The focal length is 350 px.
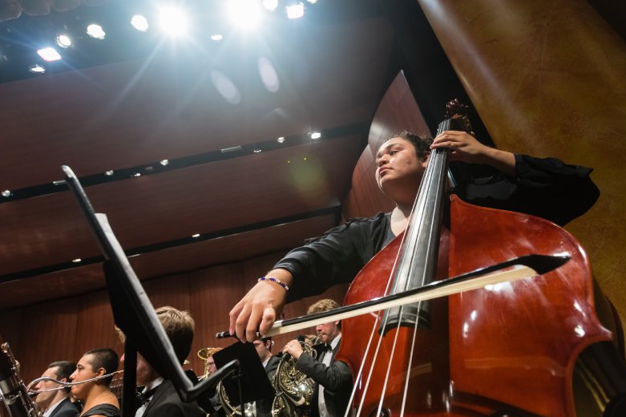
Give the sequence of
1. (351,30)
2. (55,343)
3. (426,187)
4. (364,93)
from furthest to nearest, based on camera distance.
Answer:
1. (55,343)
2. (364,93)
3. (351,30)
4. (426,187)

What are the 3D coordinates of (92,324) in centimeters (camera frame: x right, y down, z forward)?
(-461, 242, 734)

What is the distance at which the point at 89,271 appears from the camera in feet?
22.0

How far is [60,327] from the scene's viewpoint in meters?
7.36

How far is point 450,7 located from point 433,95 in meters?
0.50

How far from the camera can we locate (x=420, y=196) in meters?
1.09

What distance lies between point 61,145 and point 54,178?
671mm

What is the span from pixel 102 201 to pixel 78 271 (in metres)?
2.54

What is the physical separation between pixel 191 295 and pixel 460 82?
704 cm

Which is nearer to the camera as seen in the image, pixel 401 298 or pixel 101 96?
pixel 401 298

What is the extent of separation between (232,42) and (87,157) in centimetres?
238

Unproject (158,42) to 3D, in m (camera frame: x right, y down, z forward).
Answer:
(-1.41, -1.51, 3.13)

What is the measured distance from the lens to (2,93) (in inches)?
127

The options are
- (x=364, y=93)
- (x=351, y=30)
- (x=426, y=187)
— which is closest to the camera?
(x=426, y=187)

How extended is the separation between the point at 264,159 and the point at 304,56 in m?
1.71

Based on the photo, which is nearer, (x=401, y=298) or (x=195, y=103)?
(x=401, y=298)

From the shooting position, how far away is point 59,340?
7253 mm

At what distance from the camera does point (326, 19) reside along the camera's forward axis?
127 inches

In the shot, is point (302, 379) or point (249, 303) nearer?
point (249, 303)

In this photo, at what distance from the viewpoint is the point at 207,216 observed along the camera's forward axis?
5.95 metres

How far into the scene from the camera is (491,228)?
841mm

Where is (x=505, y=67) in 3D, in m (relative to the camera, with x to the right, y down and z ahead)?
(0.87, -0.64, 1.54)

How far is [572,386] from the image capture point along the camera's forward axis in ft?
1.62
